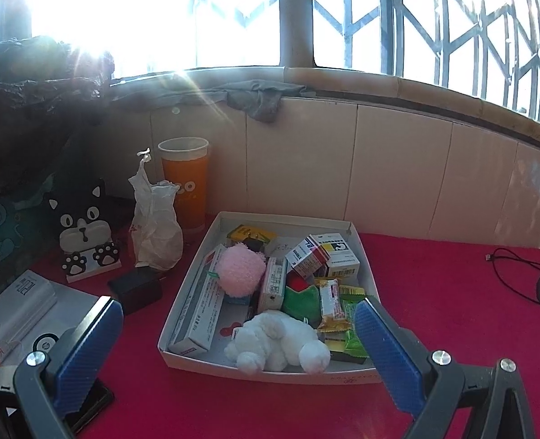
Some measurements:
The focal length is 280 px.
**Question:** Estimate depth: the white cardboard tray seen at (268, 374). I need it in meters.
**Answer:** The white cardboard tray seen at (268, 374) sits about 0.245 m away.

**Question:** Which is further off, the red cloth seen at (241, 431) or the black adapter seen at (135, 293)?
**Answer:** The black adapter sits farther back.

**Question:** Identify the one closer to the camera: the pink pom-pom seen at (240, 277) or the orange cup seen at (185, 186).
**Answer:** That would be the pink pom-pom.

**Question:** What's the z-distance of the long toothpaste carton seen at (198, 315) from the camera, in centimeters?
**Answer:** Roughly 28.9 cm.

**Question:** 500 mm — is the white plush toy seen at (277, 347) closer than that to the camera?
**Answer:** yes

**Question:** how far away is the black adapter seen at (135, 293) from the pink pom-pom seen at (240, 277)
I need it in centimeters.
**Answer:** ~14.3 cm

